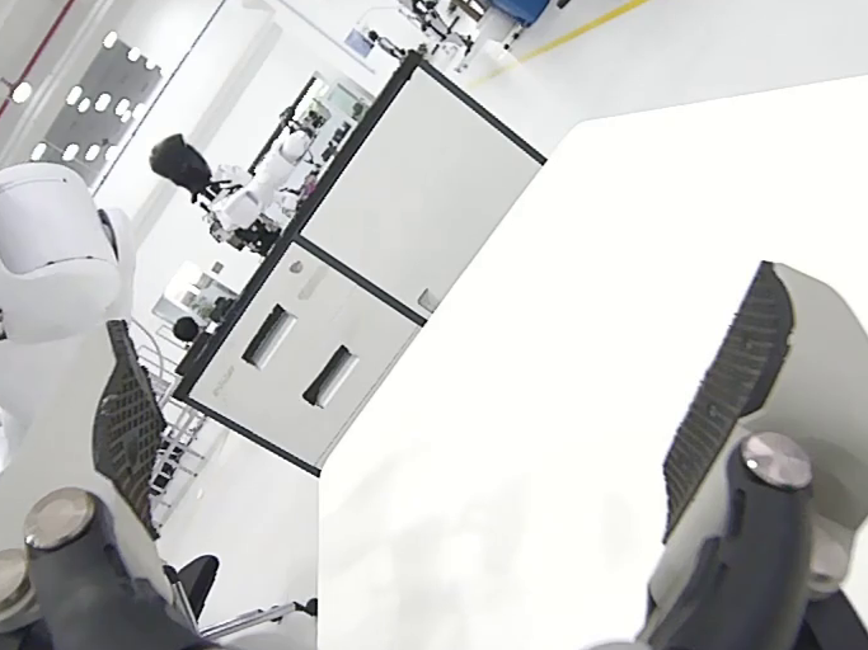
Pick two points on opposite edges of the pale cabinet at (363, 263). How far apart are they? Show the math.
Real span ≈ 71.2 cm
Edge pixels: (240, 433), (479, 105)
Span in pixels = √((479 − 240)² + (433 − 105)²) = 406 px
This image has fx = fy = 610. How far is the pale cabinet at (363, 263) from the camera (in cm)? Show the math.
Distance from the camera = focal length × real span / span in pixels = 610 × 71.2 / 406 = 107.0 cm
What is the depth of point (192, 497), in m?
5.195
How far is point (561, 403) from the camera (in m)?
0.450
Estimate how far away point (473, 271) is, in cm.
81.5
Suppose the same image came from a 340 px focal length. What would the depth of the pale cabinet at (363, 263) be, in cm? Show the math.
Distance from the camera = focal length × real span / span in pixels = 340 × 71.2 / 406 = 59.6 cm
